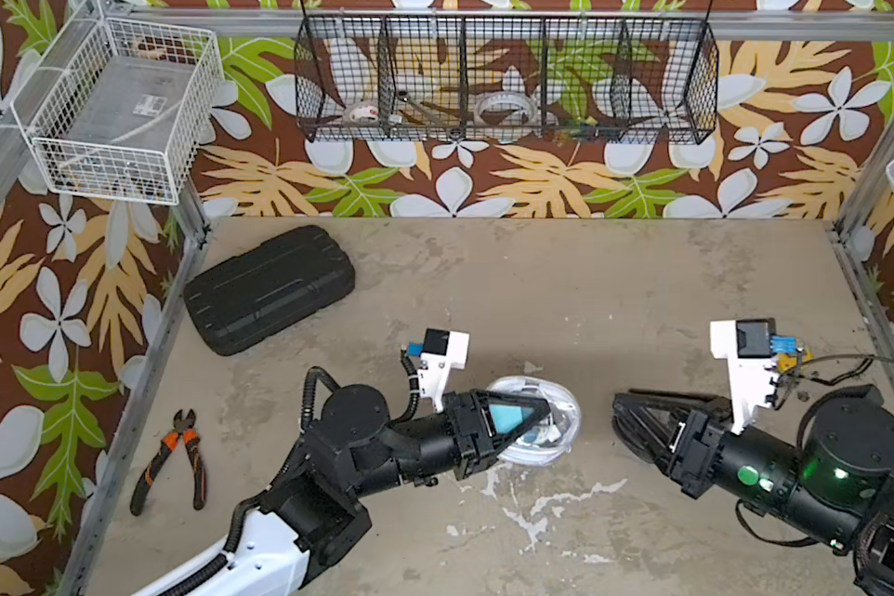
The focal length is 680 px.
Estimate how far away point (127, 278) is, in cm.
105.7
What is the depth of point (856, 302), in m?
1.154
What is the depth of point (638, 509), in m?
0.906
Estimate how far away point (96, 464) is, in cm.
97.2
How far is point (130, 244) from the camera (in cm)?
105.9
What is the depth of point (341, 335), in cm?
108.1
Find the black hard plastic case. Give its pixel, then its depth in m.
(230, 304), 1.043 m
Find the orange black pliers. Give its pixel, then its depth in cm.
(183, 421), 97.4 cm
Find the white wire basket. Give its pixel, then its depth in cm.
(114, 109), 86.9 cm
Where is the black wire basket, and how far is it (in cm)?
(608, 68), 99.2 cm
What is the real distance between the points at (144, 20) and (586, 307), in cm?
76.5
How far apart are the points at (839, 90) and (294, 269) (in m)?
0.903
